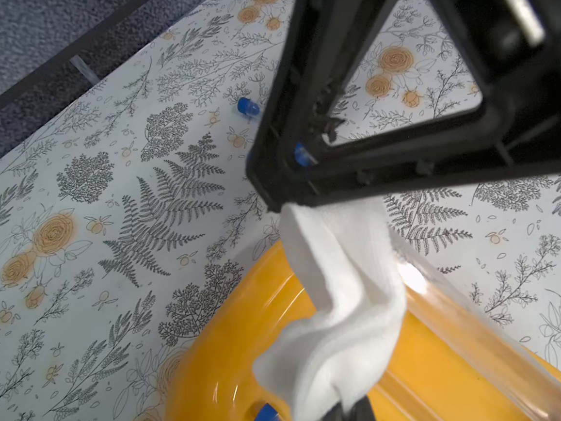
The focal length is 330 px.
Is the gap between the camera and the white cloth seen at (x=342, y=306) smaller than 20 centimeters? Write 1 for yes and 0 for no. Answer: 1
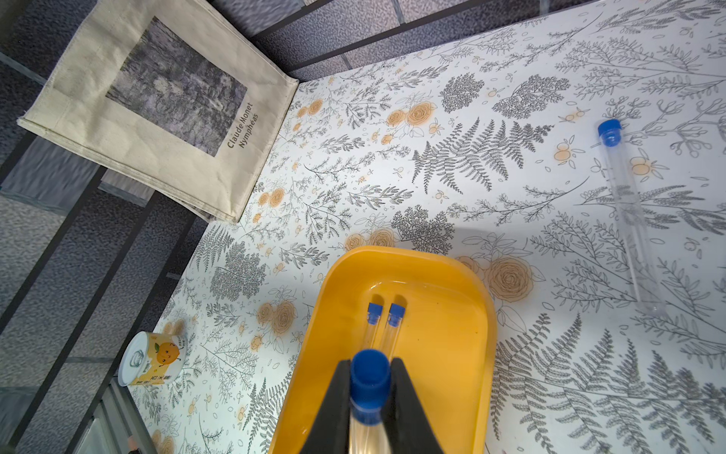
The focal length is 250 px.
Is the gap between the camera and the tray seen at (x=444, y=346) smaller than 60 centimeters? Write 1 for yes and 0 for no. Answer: 1
